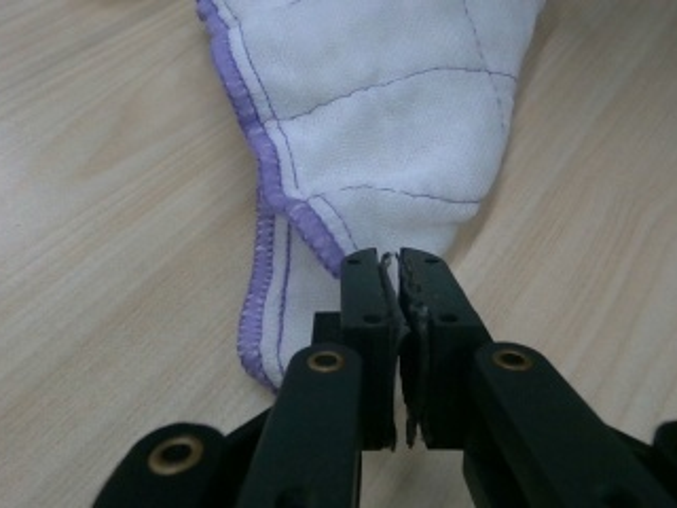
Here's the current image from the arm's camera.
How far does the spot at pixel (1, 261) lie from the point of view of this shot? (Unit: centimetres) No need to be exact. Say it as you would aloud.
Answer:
fifteen centimetres
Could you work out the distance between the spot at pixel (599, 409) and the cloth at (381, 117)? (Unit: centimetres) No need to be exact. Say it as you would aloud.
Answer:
ten centimetres
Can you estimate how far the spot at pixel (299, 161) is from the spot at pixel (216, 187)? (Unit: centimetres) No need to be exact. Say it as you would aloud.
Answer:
five centimetres
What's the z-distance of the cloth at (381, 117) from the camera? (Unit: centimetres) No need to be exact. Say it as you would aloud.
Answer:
fifteen centimetres
